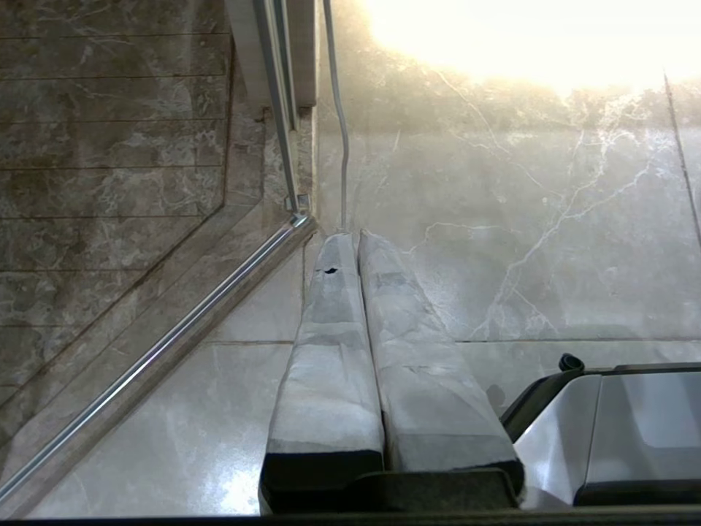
**Question:** I'd like the distance from the camera to pixel (132, 424). Answer in m.
**Answer:** Estimated at 0.607 meters.

**Question:** In the actual world, pixel (204, 239) is how far from pixel (207, 337)? Answer in m.
**Answer:** 0.141 meters or so.

**Question:** Based on this photo, what's the distance between pixel (269, 282) and pixel (115, 407)? Answer in m.
**Answer:** ~0.262 meters

